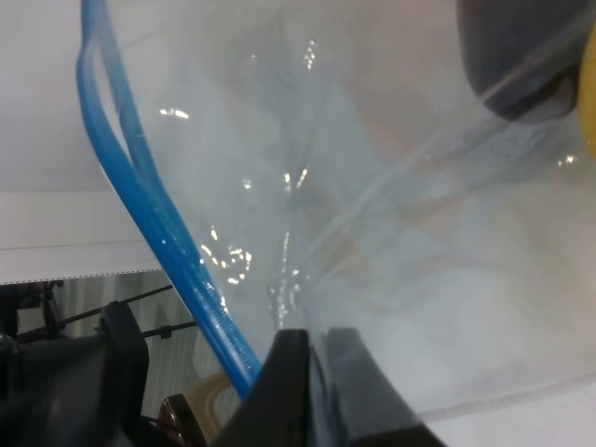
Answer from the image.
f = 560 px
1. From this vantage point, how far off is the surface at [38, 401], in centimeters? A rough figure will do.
59 centimeters.
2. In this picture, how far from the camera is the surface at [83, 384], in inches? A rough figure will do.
24 inches.
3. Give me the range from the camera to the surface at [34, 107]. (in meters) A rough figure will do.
0.92 meters.
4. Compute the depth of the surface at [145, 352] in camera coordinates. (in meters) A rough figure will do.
0.62 meters.
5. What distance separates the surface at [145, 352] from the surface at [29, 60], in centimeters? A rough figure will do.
51 centimeters.
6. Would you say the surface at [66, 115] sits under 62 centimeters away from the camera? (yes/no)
No.
